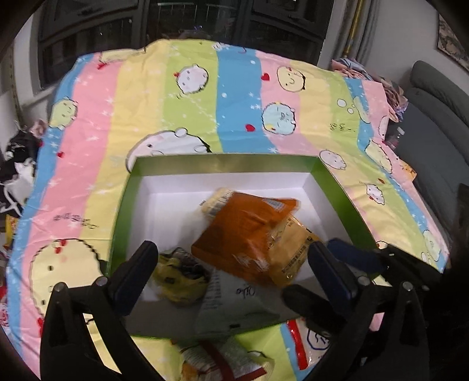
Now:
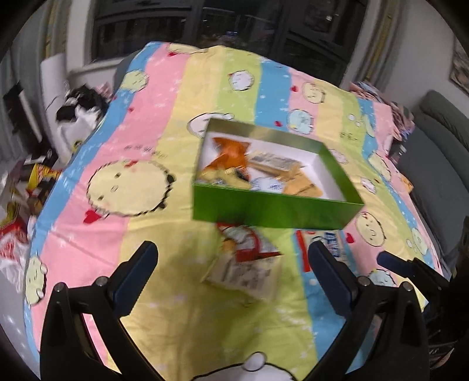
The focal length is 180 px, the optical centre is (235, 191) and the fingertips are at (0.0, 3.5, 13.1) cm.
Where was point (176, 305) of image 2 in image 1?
out of view
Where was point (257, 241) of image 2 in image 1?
[228, 368]
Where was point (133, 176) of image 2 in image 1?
[64, 268]
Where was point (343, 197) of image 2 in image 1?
[349, 238]
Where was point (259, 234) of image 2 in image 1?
[231, 353]
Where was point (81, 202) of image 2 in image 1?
[30, 306]
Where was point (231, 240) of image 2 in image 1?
[192, 365]
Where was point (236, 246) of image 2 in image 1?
[200, 376]
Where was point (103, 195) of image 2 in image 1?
[44, 297]
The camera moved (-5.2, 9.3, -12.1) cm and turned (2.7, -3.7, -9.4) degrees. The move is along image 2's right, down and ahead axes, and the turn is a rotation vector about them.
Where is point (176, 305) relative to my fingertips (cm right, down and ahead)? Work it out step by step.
In image 1: out of view, so can't triangulate
Estimated depth ≈ 16.1 cm
Right of the camera ≈ -6.4 cm
Down from the camera ≈ 12.4 cm
From the fingertips = (right, down, depth) − fingertips = (-6.4, 12.4, 16.1) − (0.0, 3.5, 13.1) = (-6.4, 8.9, 3.0) cm
Would the fingertips close on that exact spot? no
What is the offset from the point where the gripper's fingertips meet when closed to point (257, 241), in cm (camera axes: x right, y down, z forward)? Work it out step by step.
In image 1: (228, 368)
Lens distortion: too large to triangulate
Estimated depth ≈ 20.9 cm
Right of the camera ≈ 2.7 cm
Down from the camera ≈ 5.9 cm
From the fingertips = (right, down, depth) − fingertips = (2.7, 5.9, 20.9) − (0.0, 3.5, 13.1) = (2.7, 2.4, 7.8) cm
Would the fingertips close on that exact spot? no
